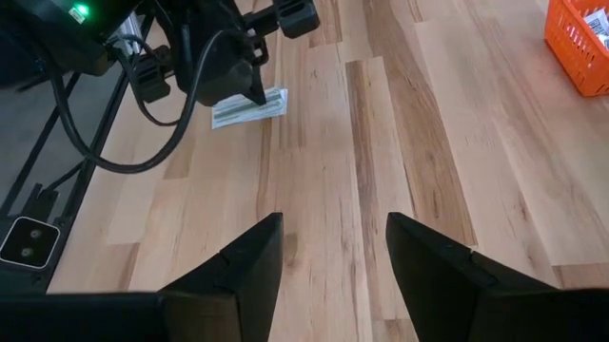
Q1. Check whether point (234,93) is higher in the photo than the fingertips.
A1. Yes.

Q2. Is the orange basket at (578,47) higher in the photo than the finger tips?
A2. Yes.

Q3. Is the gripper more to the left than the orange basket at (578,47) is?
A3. yes

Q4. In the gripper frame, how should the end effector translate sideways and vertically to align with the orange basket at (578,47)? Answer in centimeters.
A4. Shift 22.1 cm right and 6.3 cm up.

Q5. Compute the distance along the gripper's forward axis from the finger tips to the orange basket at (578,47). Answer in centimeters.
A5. Around 19.0 cm forward.

